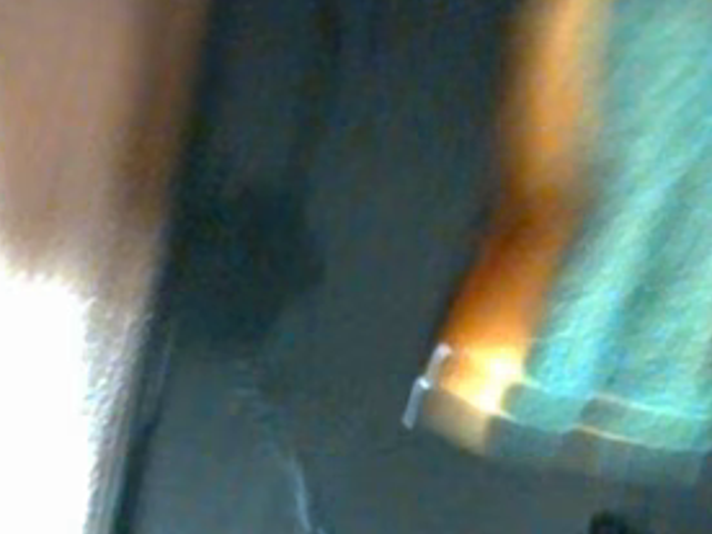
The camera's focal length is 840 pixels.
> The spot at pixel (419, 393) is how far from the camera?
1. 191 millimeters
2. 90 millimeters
1. 191 millimeters
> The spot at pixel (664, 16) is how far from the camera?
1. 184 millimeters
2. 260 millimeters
1. 184 millimeters
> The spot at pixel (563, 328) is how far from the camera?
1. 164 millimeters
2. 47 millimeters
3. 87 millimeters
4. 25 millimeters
1. 164 millimeters
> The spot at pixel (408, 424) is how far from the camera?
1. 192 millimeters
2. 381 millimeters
1. 192 millimeters
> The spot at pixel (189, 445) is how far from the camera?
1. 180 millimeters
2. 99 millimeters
1. 180 millimeters
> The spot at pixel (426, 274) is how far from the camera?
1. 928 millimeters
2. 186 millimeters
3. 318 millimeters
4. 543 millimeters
2. 186 millimeters
